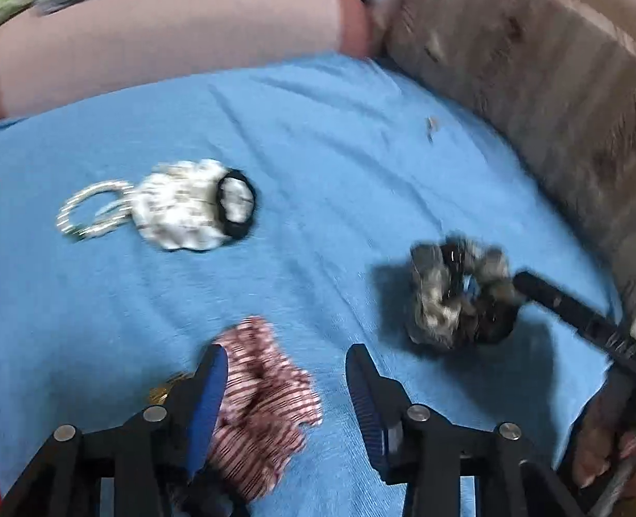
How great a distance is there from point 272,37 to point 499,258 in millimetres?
510

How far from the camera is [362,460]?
0.533 feet

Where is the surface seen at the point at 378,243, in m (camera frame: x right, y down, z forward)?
(0.053, -0.013, 0.272)

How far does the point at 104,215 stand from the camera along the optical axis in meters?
0.221

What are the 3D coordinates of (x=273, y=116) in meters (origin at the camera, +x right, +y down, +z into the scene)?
(-0.051, -0.173, 0.358)

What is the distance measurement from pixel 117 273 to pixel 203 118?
8.74 inches

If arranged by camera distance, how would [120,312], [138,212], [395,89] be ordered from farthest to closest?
1. [395,89]
2. [138,212]
3. [120,312]

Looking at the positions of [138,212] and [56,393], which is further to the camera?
[138,212]

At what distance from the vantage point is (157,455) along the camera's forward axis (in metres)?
0.058

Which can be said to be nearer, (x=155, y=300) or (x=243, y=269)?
(x=155, y=300)

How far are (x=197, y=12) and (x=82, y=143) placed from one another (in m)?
0.291

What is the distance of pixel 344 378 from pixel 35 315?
0.737 ft

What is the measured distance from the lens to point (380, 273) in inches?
9.94

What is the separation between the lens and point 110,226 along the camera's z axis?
8.43 inches

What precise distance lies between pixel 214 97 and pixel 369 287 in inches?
12.60

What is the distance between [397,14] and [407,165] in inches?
17.72

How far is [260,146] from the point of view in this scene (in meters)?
0.318

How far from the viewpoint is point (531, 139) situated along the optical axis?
0.422 meters

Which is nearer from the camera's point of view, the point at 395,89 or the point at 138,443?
the point at 138,443

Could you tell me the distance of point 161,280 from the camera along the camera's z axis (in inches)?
8.05

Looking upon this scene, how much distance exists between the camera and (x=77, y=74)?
0.315 metres

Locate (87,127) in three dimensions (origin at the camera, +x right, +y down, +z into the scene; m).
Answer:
(-0.275, -0.165, 0.287)

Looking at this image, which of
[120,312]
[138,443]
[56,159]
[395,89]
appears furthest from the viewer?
[395,89]
